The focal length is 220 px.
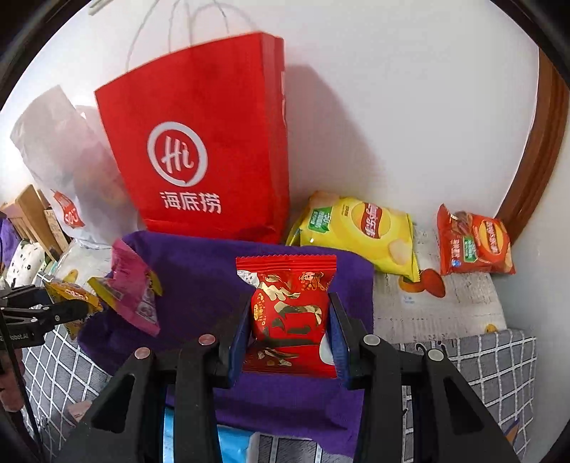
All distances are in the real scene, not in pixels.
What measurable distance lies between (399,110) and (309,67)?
13.6cm

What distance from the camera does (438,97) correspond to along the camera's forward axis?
207 mm

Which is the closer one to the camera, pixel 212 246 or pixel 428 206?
pixel 212 246

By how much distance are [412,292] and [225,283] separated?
250 millimetres

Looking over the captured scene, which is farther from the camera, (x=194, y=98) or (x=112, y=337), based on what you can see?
(x=112, y=337)

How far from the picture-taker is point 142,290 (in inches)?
8.12

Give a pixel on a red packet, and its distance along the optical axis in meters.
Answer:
(288, 313), 0.095 meters

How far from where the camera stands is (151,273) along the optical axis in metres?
0.244

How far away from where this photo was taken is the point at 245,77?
14.0 centimetres

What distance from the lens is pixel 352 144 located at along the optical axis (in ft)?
0.945

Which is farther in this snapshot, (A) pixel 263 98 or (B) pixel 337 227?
(B) pixel 337 227

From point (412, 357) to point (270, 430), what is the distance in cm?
13.9

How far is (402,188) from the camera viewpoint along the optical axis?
32.2 cm

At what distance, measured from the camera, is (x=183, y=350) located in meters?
0.066

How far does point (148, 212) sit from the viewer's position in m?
0.285

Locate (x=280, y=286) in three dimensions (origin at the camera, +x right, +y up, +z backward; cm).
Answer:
(-0.4, -2.1, -10.4)

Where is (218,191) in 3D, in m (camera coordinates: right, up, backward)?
(-0.080, 0.057, -0.236)

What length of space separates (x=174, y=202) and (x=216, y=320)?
0.161m
